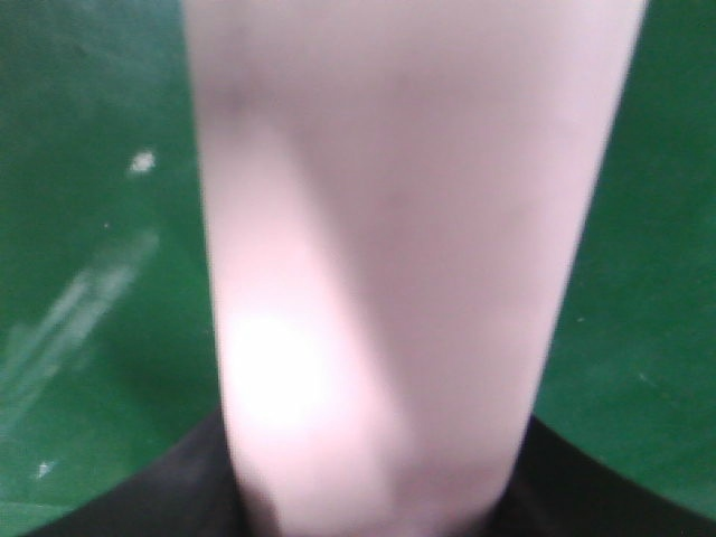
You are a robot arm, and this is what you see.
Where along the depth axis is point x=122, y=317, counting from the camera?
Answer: 133 mm
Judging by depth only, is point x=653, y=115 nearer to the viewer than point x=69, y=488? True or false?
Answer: true
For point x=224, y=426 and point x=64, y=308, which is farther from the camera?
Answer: point x=64, y=308
